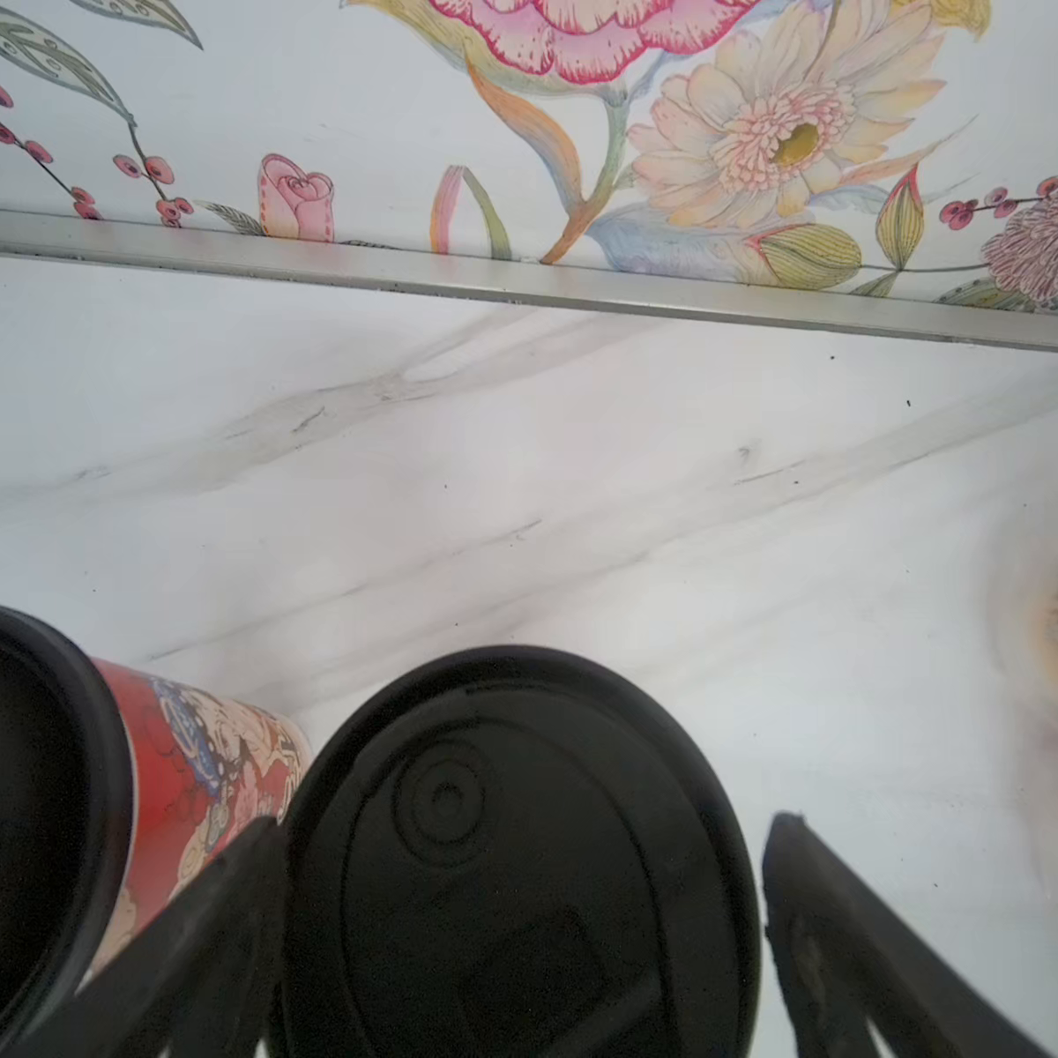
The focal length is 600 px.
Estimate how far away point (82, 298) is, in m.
0.341
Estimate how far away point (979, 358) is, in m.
0.338
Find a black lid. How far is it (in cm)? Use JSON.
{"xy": [462, 875], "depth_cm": 8.8}
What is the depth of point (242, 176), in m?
0.346
